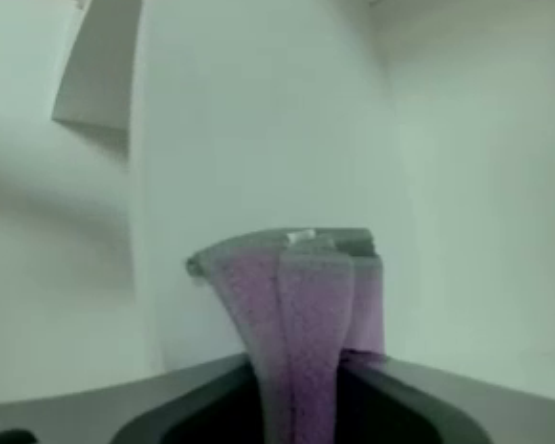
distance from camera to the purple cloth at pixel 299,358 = 9.4cm
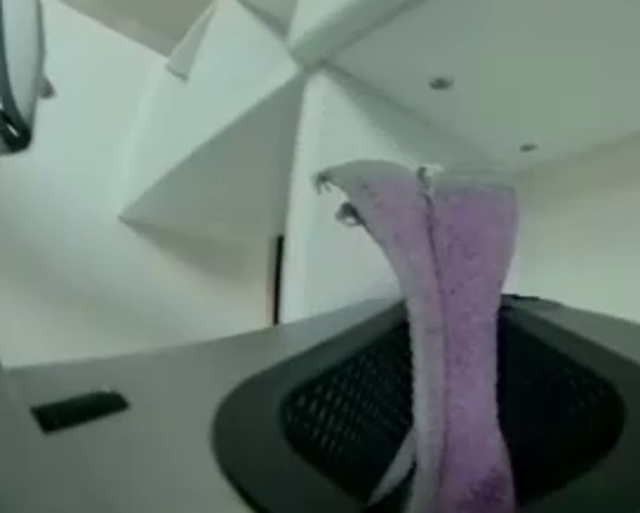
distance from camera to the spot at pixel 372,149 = 17.7cm
